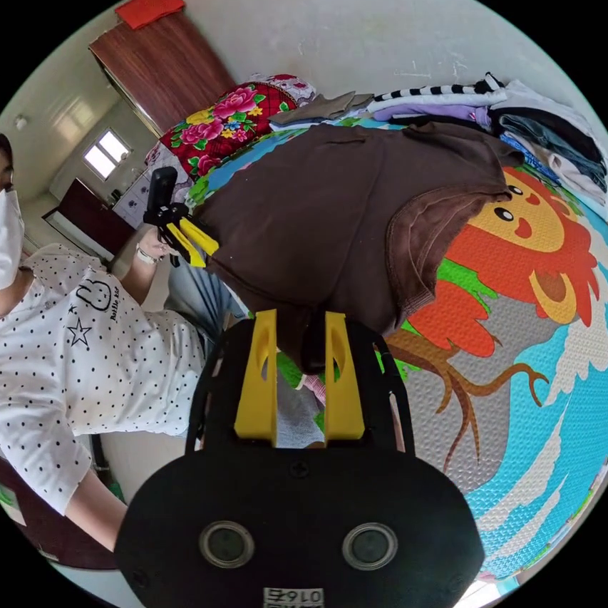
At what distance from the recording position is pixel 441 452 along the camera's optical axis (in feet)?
0.336

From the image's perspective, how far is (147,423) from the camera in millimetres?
291

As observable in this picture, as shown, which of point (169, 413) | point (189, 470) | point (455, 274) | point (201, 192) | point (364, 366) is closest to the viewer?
point (189, 470)

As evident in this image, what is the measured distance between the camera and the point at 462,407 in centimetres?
11.2

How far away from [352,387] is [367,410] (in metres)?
0.011

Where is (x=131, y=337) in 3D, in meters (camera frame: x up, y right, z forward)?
(-0.059, -0.323, 0.287)

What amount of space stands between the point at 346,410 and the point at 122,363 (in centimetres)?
38.2

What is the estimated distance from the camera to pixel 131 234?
3313 millimetres

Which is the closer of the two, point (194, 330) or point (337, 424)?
point (337, 424)

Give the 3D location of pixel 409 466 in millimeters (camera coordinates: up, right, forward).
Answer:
(-46, 31, 41)

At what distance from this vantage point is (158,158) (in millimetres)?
711

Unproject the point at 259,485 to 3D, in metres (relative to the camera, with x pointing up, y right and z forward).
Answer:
(-0.046, -0.011, 0.037)

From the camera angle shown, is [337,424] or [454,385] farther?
[454,385]

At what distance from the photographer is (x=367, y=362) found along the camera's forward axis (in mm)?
82

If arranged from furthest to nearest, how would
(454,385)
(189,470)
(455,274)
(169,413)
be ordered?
(169,413) → (455,274) → (454,385) → (189,470)

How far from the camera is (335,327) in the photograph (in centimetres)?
10.1

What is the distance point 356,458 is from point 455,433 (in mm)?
128

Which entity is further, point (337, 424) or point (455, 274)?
point (455, 274)

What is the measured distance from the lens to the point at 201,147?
0.661m

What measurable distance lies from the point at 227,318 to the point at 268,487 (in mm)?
759

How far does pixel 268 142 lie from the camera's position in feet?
2.156

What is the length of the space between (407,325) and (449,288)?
0.059 metres
